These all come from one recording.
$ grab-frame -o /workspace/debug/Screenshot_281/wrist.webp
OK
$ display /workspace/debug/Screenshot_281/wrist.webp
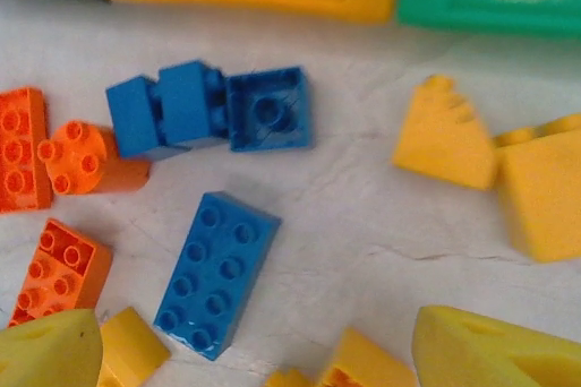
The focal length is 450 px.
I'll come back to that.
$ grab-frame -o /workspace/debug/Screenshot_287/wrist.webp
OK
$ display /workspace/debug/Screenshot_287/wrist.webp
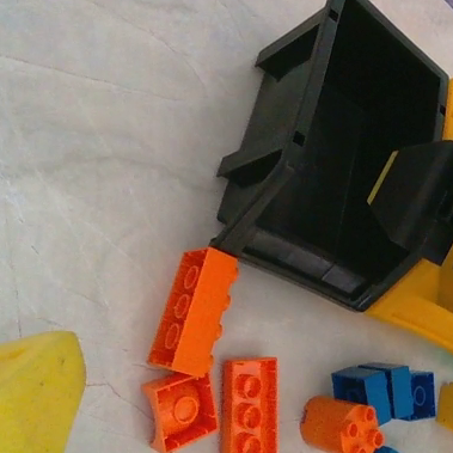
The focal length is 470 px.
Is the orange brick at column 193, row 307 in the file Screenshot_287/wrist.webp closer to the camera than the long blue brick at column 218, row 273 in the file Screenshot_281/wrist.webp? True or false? false
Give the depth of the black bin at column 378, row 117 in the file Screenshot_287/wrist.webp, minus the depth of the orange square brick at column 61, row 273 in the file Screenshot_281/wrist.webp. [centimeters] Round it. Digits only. 17
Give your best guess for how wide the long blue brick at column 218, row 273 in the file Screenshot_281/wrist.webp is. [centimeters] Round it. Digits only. 3
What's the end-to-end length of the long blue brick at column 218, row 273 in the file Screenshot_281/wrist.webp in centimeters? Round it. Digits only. 6
